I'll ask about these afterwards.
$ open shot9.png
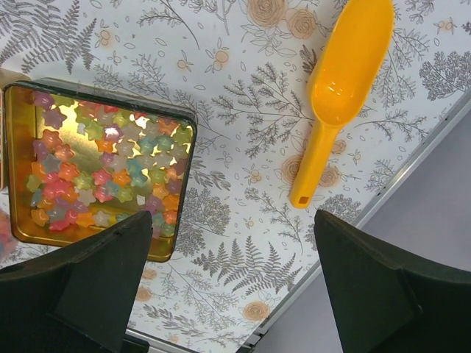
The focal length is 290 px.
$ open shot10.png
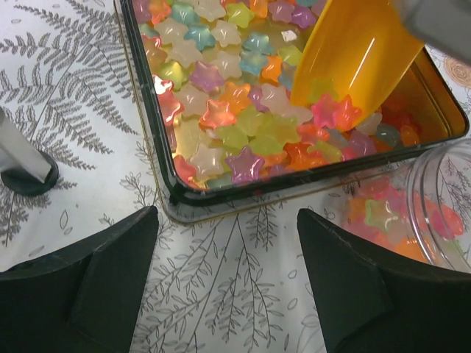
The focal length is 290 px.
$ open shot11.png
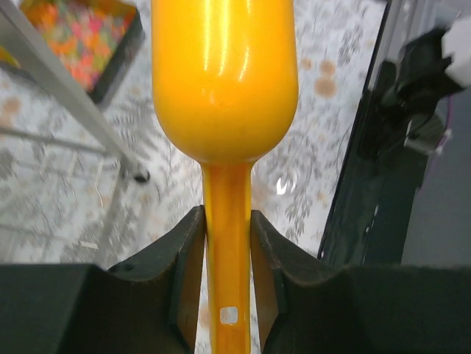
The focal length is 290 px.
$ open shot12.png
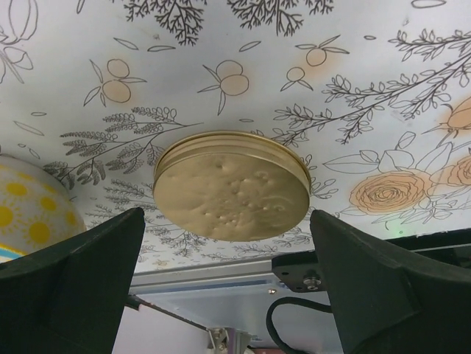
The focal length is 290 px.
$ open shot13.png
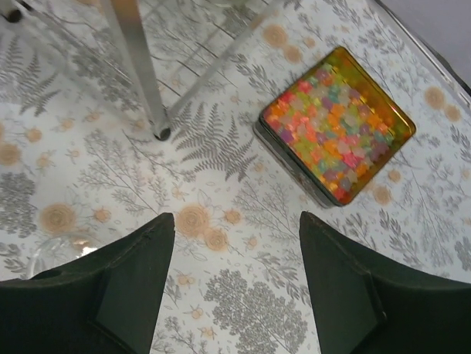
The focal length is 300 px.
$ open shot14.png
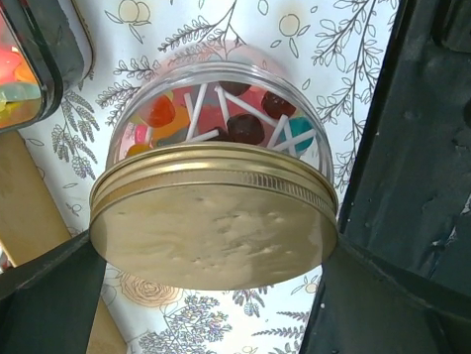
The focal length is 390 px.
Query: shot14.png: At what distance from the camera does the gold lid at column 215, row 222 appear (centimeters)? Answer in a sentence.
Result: From where the picture was taken, the gold lid at column 215, row 222 is about 11.4 cm away.
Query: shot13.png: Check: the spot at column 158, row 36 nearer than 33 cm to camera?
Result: nope
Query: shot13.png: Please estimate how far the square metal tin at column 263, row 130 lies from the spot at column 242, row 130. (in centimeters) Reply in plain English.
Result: Straight-line distance, the square metal tin at column 263, row 130 to the spot at column 242, row 130: 4.5 cm.
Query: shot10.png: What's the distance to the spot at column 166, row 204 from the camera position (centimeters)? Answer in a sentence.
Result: Looking through the camera, the spot at column 166, row 204 is about 15.7 cm away.
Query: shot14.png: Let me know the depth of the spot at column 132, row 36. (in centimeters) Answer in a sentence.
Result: The camera sees the spot at column 132, row 36 at a depth of 17.2 cm.
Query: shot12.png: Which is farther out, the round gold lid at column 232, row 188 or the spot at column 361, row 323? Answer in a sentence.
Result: Of the round gold lid at column 232, row 188 and the spot at column 361, row 323, the more distant from the viewpoint is the round gold lid at column 232, row 188.
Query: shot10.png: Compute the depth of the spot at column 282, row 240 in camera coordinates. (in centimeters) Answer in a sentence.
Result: The z-distance from the camera to the spot at column 282, row 240 is 16.7 cm.
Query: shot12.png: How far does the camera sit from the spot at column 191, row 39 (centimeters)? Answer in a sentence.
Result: Looking through the camera, the spot at column 191, row 39 is about 9.7 cm away.
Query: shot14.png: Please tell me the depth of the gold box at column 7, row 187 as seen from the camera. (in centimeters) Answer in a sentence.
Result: The gold box at column 7, row 187 appears at a camera distance of 17.4 cm.
